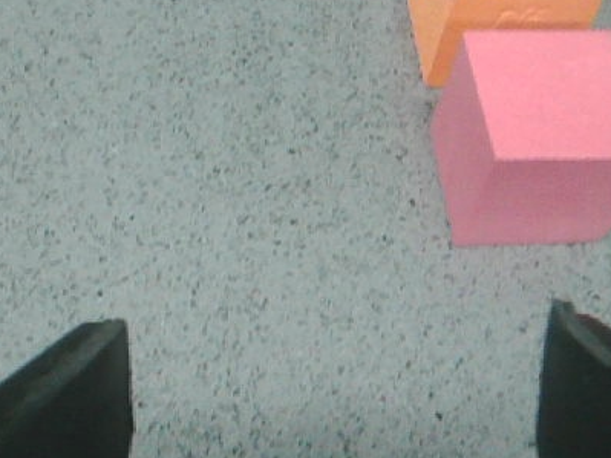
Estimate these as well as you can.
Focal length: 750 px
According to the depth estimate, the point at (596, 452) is 9.5 cm from the camera.
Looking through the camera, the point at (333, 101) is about 32.2 cm away.
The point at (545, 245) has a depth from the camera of 29.2 cm.
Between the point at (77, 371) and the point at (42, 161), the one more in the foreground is the point at (77, 371).
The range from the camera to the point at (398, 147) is 31.1 cm.
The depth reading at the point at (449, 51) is 30.9 cm.
